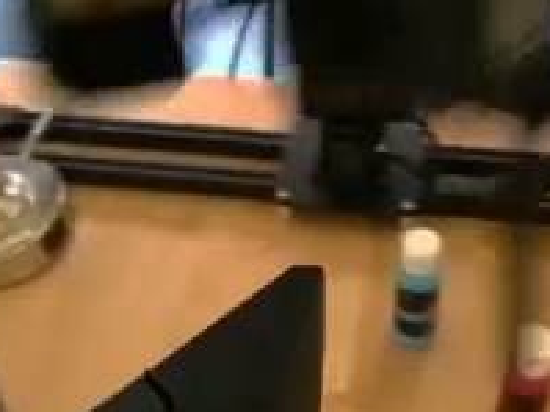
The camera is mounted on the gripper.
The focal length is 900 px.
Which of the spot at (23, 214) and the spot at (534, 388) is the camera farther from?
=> The spot at (23, 214)
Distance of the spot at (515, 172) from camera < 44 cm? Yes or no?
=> No
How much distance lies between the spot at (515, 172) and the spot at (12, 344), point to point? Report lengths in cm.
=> 42.4 cm
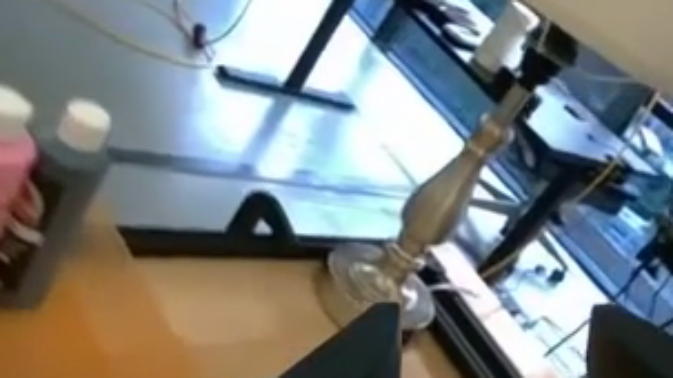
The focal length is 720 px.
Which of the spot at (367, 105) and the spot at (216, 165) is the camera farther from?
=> The spot at (367, 105)
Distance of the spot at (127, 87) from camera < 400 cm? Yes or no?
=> Yes
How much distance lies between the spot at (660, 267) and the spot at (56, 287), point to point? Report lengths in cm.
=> 101.2 cm
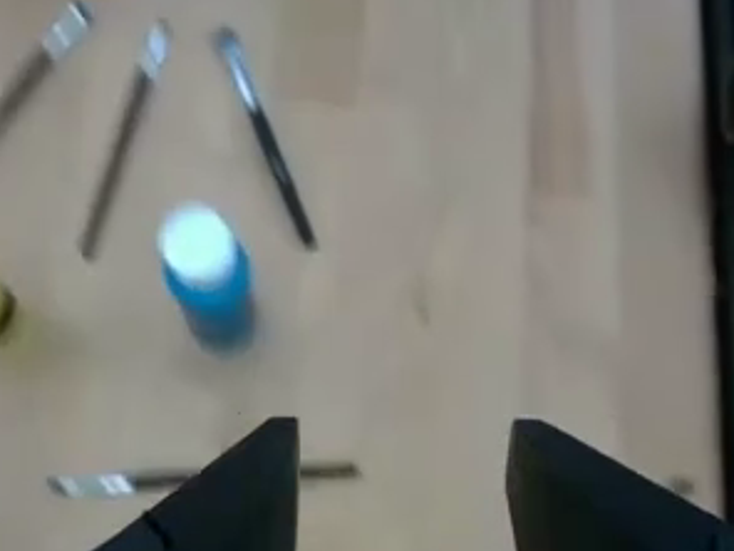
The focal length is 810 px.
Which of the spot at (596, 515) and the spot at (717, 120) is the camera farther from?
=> The spot at (717, 120)
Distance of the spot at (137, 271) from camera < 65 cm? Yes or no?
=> Yes
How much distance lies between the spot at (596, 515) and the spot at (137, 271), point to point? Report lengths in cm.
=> 34.5 cm
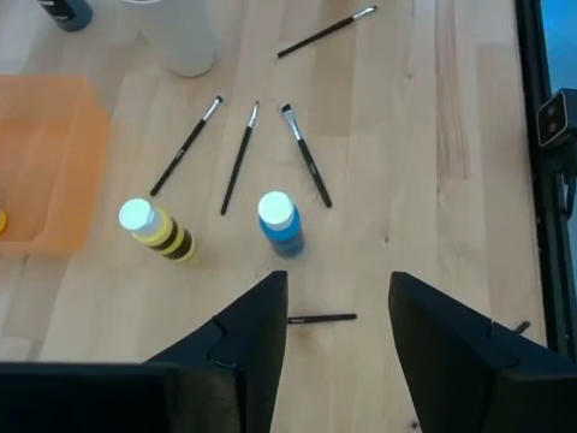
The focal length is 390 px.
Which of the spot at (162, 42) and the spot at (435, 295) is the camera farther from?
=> The spot at (162, 42)
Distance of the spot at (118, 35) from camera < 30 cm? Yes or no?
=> No
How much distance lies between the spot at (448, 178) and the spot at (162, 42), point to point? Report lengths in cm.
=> 33.2 cm
